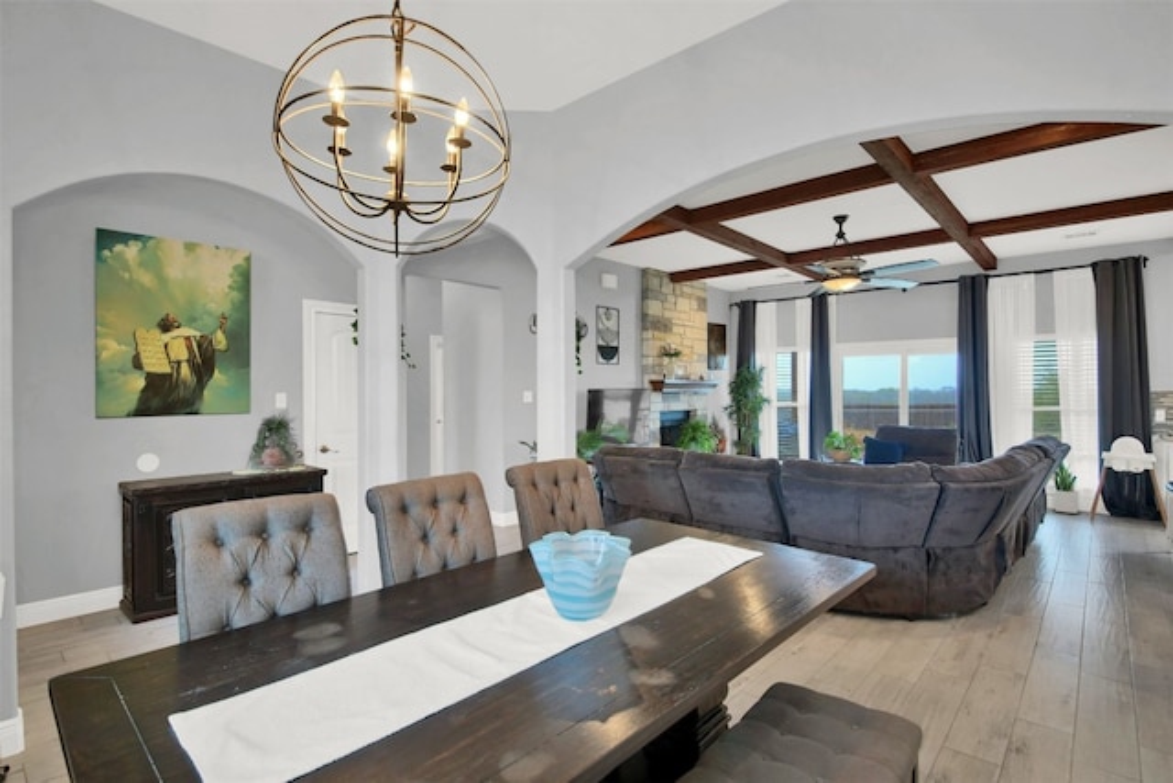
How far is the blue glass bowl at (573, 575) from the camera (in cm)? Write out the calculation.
Endpoints: (528, 549), (631, 549)
True size ≈ 26.8 cm
Apparent size = 631 - 528 = 103 px
Focal length ≈ 610 px
Distance = focal length · true size / apparent size = 610 · 26.8 / 103 = 158.7 cm
